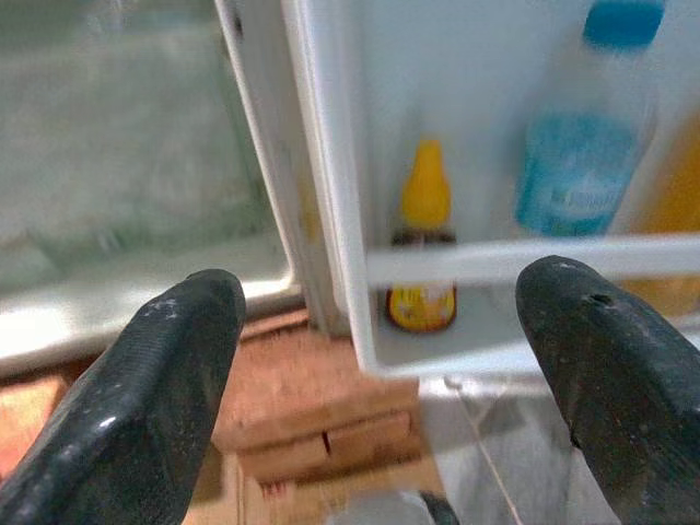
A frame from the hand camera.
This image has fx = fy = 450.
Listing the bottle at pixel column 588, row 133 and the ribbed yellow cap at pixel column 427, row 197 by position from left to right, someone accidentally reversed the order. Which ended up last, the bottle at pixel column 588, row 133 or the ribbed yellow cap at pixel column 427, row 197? The ribbed yellow cap.
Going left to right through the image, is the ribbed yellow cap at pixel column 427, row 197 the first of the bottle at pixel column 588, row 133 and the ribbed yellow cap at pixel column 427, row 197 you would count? Yes.
